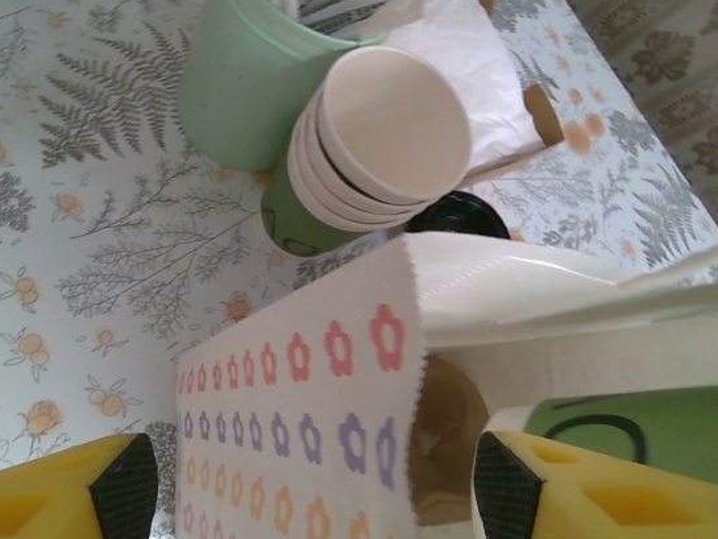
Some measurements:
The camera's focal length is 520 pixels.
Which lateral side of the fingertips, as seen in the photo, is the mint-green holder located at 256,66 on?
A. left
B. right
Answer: A. left
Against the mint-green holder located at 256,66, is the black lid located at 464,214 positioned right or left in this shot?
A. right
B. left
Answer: A. right
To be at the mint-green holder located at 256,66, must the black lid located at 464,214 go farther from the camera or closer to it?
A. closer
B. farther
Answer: A. closer
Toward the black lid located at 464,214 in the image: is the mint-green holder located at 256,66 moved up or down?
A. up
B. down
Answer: B. down
